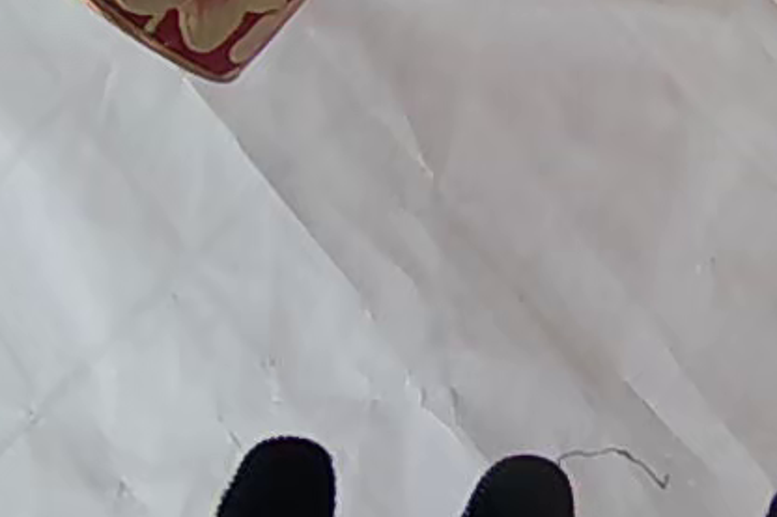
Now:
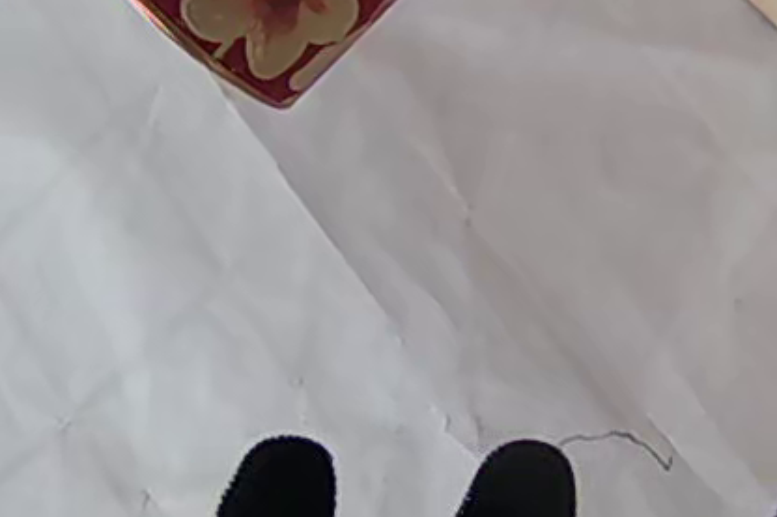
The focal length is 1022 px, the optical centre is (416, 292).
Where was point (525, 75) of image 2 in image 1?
[487, 35]
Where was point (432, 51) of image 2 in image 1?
[388, 16]
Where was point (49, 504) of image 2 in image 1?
[22, 498]
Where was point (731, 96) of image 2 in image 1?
[699, 47]
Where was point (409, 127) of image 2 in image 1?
[371, 95]
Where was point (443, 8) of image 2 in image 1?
out of view
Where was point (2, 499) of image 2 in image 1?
out of view
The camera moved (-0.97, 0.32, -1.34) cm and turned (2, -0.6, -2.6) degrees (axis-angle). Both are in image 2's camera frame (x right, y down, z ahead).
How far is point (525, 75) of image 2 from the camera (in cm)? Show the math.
Match in image 1: (487, 35)
Lens distortion: small
Corrected for the turn = (487, 35) rotated by (-2, 0.6, 2.6) degrees = (508, 76)
Disparity in x = 508 − 525 = -17 px
Pixels from centre = 508 − 416 = 92 px
Depth = (focal length × move right − pixels from centre × move ahead) / disparity = (1022 × (-0.97) − 92 × (-1.34)) / (-17) = (-991.34 − (-123.28)) / (-17) = -868.06 / (-17) = 51.1 cm
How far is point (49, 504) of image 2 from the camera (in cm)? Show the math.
Match in image 1: (22, 498)
Lens distortion: small
Corrected for the turn = (22, 498) rotated by (-2, 0.6, 2.6) degrees = (22, 517)
Disparity in x = 22 − 49 = -27 px
Pixels from centre = 22 − 416 = -394 px
Depth = (focal length × move right − pixels from centre × move ahead) / disparity = (1022 × (-0.97) − (-394) × (-1.34)) / (-27) = (-991.34 − 527.96) / (-27) = -1519.3 / (-27) = 56.3 cm
